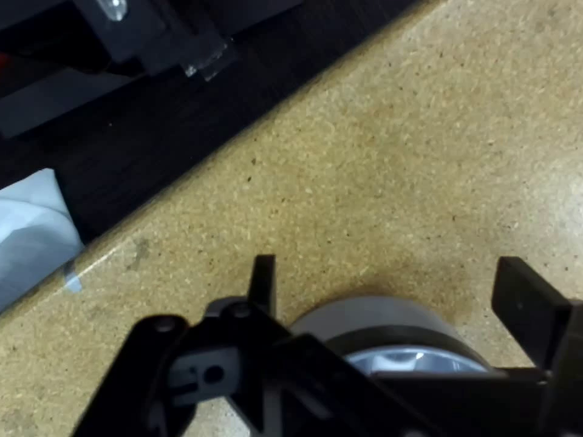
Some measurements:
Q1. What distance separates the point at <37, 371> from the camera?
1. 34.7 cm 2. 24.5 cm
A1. 2.

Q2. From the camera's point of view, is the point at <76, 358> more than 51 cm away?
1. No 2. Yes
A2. 1.

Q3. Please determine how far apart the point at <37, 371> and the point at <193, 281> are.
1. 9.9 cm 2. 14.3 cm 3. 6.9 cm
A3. 1.

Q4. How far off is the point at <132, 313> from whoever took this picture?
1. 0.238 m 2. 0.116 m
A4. 1.

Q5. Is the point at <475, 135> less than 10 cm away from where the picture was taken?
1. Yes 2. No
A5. 2.

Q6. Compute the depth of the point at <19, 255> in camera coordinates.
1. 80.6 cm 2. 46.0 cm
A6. 1.

